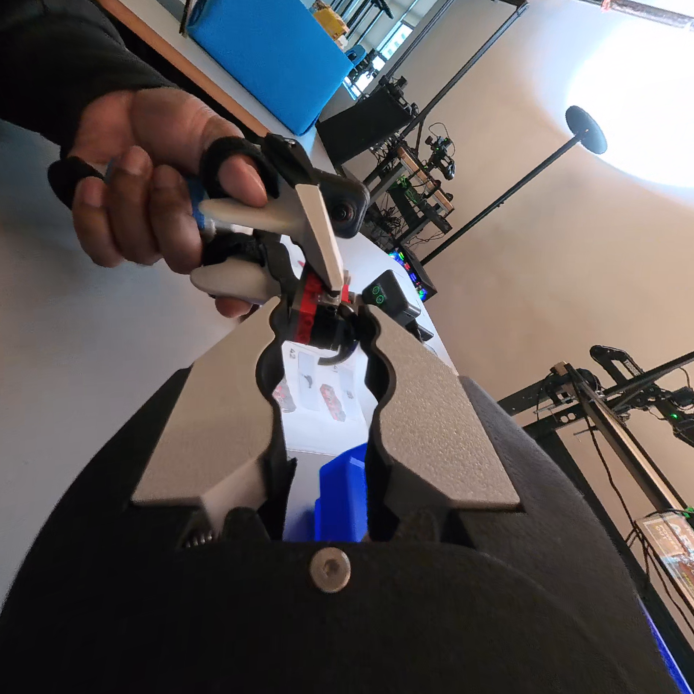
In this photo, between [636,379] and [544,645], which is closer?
[544,645]

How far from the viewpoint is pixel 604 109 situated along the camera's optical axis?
2680 mm

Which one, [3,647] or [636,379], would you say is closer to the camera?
[3,647]

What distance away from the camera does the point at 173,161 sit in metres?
0.189

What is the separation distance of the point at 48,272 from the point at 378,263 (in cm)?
56.7

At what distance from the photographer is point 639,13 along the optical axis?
100.45 inches

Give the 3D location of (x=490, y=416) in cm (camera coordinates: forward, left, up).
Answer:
(8.5, -3.4, -1.6)

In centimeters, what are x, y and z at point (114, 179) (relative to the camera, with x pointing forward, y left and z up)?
(16.5, 11.8, 8.5)

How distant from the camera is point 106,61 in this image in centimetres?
18.3

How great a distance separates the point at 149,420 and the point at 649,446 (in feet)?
8.672

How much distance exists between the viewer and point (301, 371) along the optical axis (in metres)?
0.307

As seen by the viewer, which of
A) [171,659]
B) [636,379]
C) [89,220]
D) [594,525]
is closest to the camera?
[171,659]

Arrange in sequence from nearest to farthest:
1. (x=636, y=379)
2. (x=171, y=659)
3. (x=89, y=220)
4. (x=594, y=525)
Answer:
(x=171, y=659) → (x=594, y=525) → (x=89, y=220) → (x=636, y=379)

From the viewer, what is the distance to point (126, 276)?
227mm

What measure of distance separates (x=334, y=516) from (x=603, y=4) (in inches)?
169.97

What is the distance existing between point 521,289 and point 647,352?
2.896 feet

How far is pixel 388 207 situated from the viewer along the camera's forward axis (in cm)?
335.6

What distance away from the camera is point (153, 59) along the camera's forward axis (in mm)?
787

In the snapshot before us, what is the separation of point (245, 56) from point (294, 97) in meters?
0.167

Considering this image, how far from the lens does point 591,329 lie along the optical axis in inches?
94.00

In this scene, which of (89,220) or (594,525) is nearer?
(594,525)

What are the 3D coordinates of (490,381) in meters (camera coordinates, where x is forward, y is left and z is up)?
(2.719, -1.093, -0.255)

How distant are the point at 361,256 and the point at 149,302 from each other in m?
0.463
